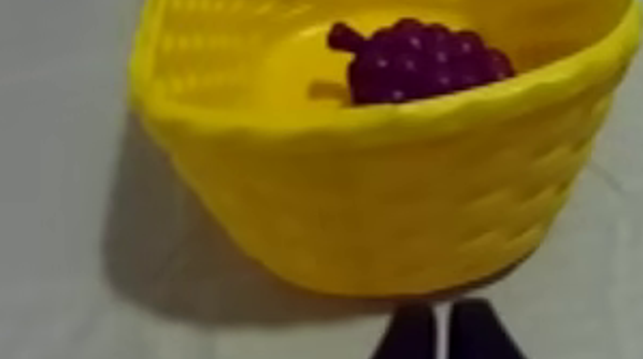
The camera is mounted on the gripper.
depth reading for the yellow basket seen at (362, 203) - 290mm
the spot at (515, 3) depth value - 432mm
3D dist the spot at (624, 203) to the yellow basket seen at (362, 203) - 146mm
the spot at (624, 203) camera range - 366mm
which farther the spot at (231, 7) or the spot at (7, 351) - the spot at (231, 7)
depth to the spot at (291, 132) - 265mm
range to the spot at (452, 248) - 317mm
